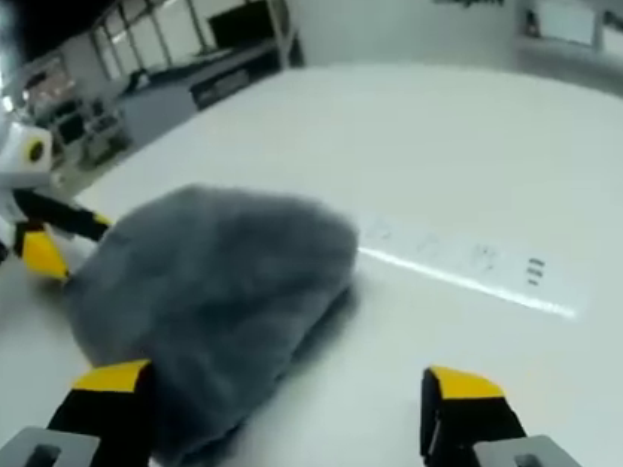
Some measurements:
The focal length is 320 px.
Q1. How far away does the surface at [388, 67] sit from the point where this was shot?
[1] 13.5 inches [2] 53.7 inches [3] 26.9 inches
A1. [3]

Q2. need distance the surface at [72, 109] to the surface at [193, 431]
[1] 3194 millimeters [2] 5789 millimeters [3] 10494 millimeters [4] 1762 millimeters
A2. [2]

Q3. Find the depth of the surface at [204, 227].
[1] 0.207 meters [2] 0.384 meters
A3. [1]

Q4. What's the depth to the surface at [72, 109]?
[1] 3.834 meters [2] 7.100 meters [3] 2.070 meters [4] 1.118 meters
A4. [1]

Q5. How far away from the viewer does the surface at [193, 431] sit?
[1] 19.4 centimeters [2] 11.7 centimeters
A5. [2]

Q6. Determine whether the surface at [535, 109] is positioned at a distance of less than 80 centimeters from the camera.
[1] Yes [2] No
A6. [1]

